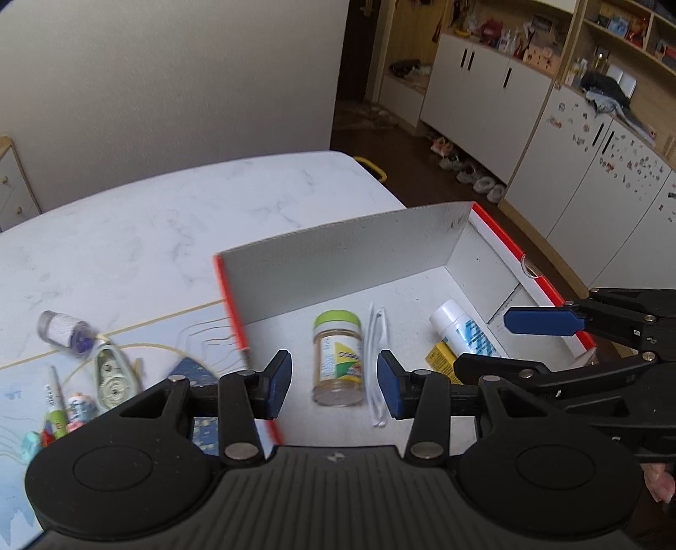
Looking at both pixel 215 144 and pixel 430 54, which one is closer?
pixel 215 144

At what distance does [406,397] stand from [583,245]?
188.1 centimetres

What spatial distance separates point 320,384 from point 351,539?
0.213 metres

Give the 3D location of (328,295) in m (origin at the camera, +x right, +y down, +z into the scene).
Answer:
(-0.007, 0.013, 0.338)

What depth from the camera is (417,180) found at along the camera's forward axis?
1966mm

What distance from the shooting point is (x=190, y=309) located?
0.320 meters

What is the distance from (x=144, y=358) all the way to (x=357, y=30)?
117.18 inches

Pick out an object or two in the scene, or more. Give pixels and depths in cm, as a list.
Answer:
- box (338,258): 30.1 cm
- jar (337,358): 25.6 cm
- white bottle (463,328): 26.6 cm
- tape roller (111,377): 24.0 cm
- little vial (66,332): 23.3 cm
- table (169,220): 40.2 cm

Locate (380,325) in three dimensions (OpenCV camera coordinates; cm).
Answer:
(4.8, 4.6, 33.2)

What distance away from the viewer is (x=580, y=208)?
4.335 feet

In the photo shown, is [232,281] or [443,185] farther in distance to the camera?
[443,185]

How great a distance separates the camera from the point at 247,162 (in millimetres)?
513

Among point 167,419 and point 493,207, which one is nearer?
point 167,419

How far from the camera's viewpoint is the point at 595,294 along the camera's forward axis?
0.503 ft

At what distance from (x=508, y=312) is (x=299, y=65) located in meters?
1.145

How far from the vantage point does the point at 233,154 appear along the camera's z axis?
1.125 meters

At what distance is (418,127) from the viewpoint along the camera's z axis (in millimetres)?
2363

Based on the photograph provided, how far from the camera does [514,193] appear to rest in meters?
1.720
